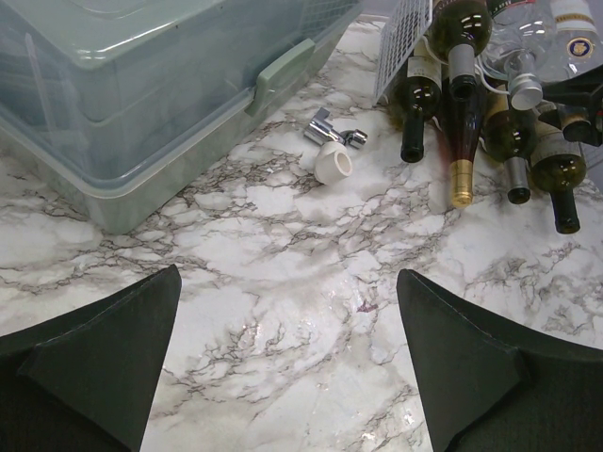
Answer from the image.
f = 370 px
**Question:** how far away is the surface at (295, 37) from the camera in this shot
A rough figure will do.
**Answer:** around 36 cm

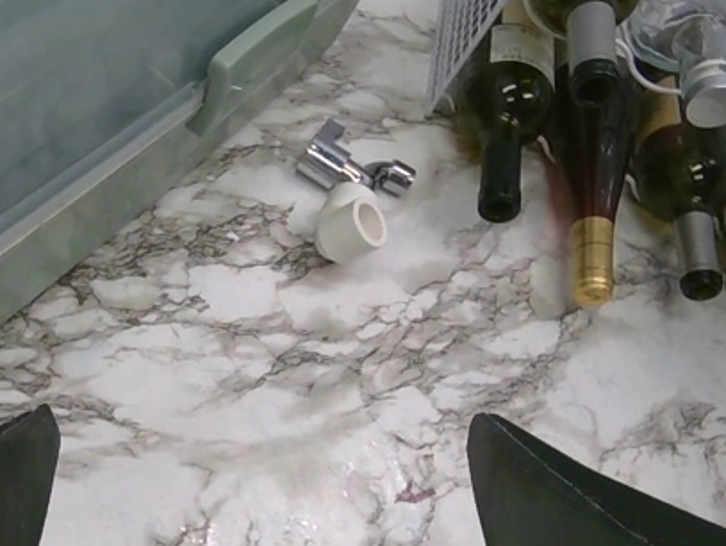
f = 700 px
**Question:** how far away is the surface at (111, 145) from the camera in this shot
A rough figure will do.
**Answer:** around 31 cm

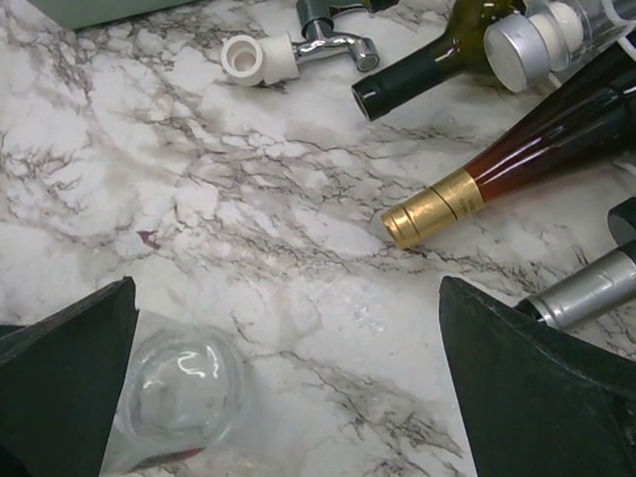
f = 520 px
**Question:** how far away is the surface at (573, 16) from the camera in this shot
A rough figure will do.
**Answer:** around 22 cm

